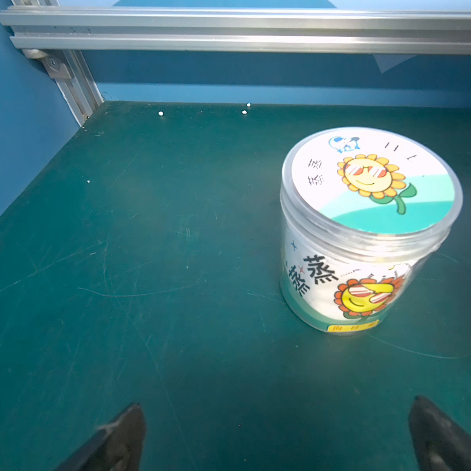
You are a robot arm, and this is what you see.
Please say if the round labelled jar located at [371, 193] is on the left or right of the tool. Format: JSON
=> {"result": "right"}
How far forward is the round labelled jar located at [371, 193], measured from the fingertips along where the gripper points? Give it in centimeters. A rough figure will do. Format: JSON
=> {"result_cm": 5}
